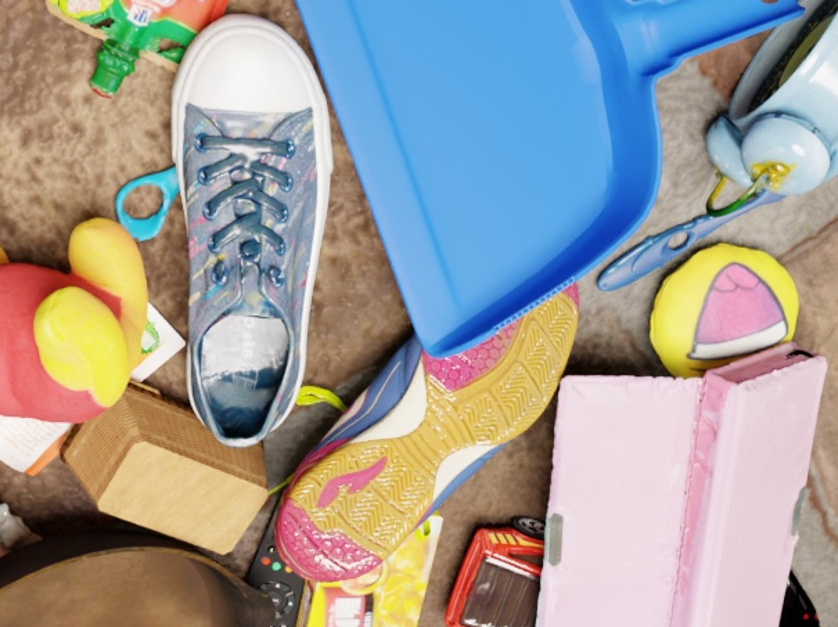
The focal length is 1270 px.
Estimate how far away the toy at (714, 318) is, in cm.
78.2
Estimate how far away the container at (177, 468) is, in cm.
73.6
